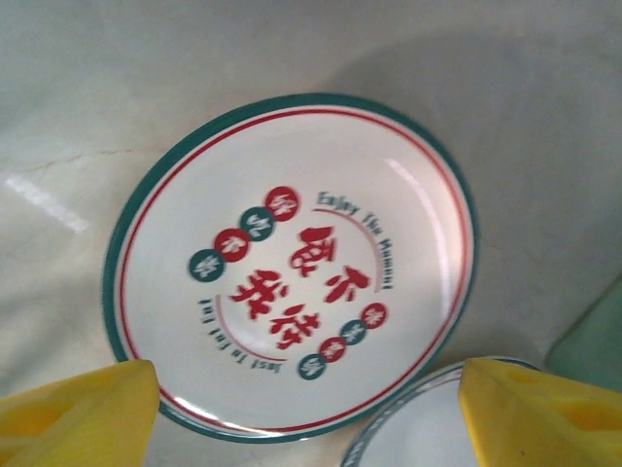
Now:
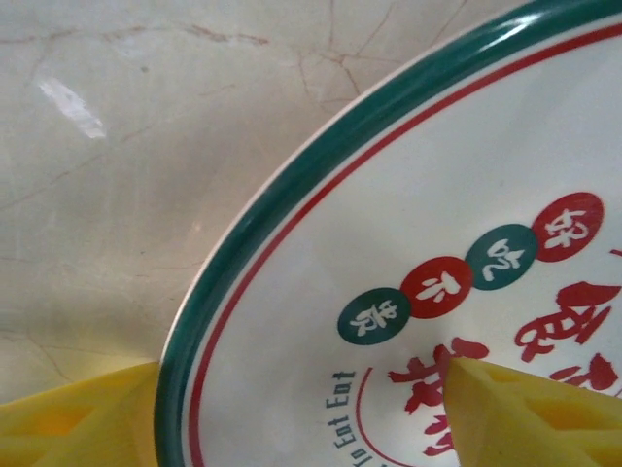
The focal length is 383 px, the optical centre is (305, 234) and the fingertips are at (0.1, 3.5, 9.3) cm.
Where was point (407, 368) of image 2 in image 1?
[238, 292]
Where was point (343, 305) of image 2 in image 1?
[187, 262]
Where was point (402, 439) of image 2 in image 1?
[259, 339]
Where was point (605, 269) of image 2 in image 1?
[317, 219]
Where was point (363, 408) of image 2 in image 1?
[226, 321]
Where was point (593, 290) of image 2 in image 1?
[317, 231]
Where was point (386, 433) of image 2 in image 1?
[247, 336]
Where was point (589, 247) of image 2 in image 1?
[301, 210]
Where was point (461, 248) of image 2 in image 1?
[233, 223]
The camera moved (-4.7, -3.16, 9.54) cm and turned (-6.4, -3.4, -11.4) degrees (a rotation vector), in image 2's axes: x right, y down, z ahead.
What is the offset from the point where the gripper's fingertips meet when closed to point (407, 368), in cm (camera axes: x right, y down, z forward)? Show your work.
Match in image 1: (238, 292)
Lens distortion: small
With the camera's turn undone = (238, 292) rotated by (6.4, 3.4, 11.4) degrees = (256, 237)
Shift in x = 256 - 407 = -151 px
Pixels from centre = 256 - 305 = -49 px
Depth = (focal length * move right - pixels from centre * move ahead) / shift = (383 * (-4.7) - (-49) * 9.54) / (-151) = (-1800.1 - (-467.46)) / (-151) = -1332.64 / (-151) = 8.8 cm
Right of the camera = (x - centre x) * depth / focal length = (407 - 305) * 8.8 / 383 = 2.3 cm
Down from the camera = (y - centre y) * depth / focal length = (368 - 234) * 8.8 / 383 = 3.1 cm
From the fingertips = (right, down, depth) - fingertips = (2.3, 3.1, 8.8) - (0.1, 3.5, 9.3) = (2.2, -0.4, -0.5) cm
Between the fingers? maybe
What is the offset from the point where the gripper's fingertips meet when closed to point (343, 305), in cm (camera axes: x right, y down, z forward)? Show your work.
Match in image 1: (187, 262)
Lens distortion: small
With the camera's turn undone = (187, 262) rotated by (6.4, 3.4, 11.4) degrees = (212, 198)
Shift in x = 212 - 343 = -131 px
Pixels from centre = 212 - 305 = -93 px
Depth = (focal length * move right - pixels from centre * move ahead) / shift = (383 * (-4.7) - (-93) * 9.54) / (-131) = (-1800.1 - (-887.22)) / (-131) = -912.88 / (-131) = 7.0 cm
Right of the camera = (x - centre x) * depth / focal length = (343 - 305) * 7.0 / 383 = 0.7 cm
Down from the camera = (y - centre y) * depth / focal length = (305 - 234) * 7.0 / 383 = 1.3 cm
From the fingertips = (right, down, depth) - fingertips = (0.7, 1.3, 7.0) - (0.1, 3.5, 9.3) = (0.6, -2.2, -2.3) cm
Between the fingers? no
